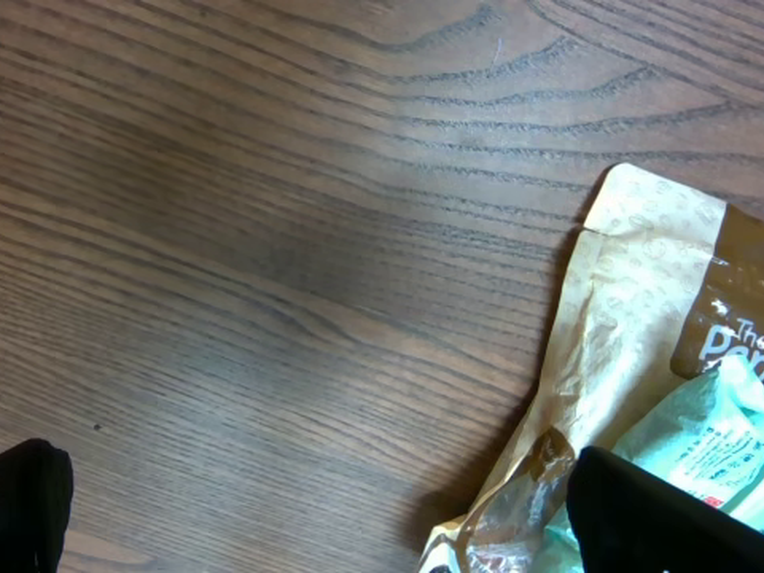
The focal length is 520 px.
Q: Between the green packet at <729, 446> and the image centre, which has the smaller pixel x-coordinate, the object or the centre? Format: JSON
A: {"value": "the centre"}
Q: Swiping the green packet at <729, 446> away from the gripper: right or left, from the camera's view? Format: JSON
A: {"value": "right"}
